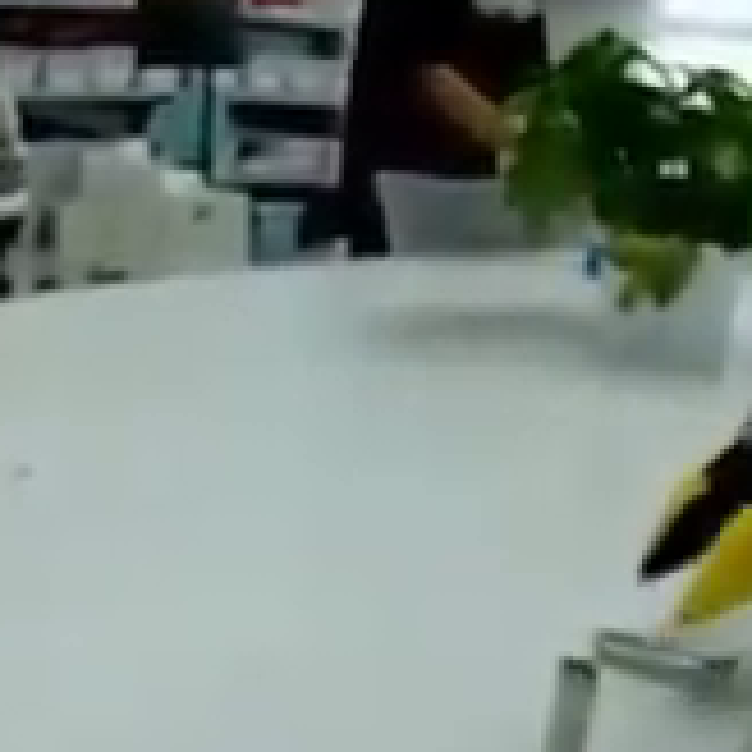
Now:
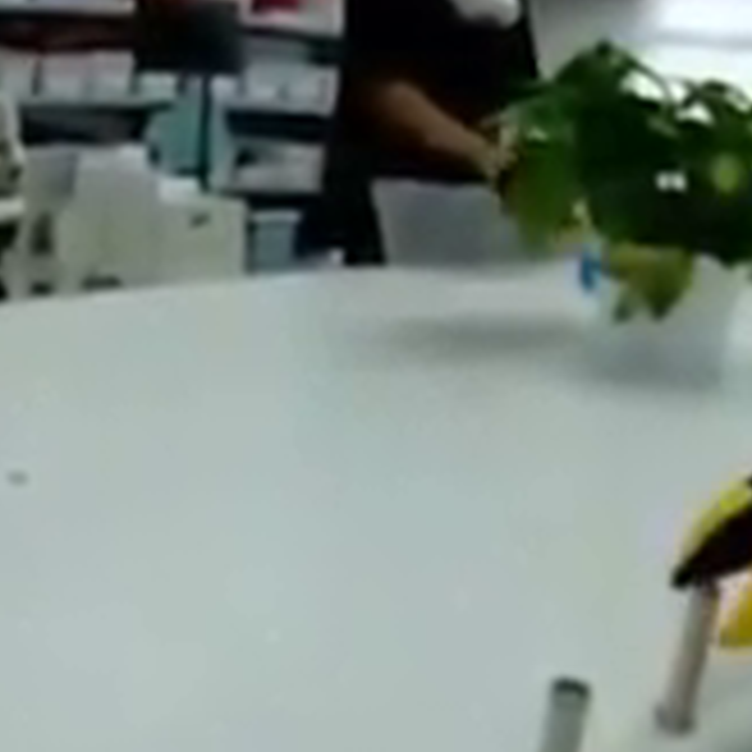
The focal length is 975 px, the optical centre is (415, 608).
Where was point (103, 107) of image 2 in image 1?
[105, 102]
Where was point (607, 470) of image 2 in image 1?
[613, 456]
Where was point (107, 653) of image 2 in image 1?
[119, 641]
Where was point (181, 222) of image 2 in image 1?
[184, 215]
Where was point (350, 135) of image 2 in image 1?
[363, 127]
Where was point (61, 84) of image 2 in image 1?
[64, 80]
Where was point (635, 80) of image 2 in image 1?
[637, 68]
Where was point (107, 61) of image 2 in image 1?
[109, 56]
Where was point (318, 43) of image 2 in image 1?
[319, 36]
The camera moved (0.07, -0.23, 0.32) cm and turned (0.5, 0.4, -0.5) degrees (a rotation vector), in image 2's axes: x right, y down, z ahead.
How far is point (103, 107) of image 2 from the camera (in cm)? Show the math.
Match in image 1: (105, 102)
Lens distortion: too large to triangulate
Estimated depth ≈ 411.8 cm
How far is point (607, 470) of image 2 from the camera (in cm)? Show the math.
Match in image 1: (613, 456)
Lens distortion: small
Without the rotation = (613, 456) rotated by (-0.5, -0.4, 0.5) degrees = (607, 467)
Disparity in y = 467 − 470 = -3 px, too small to triangulate
Estimated depth ≈ 63.7 cm
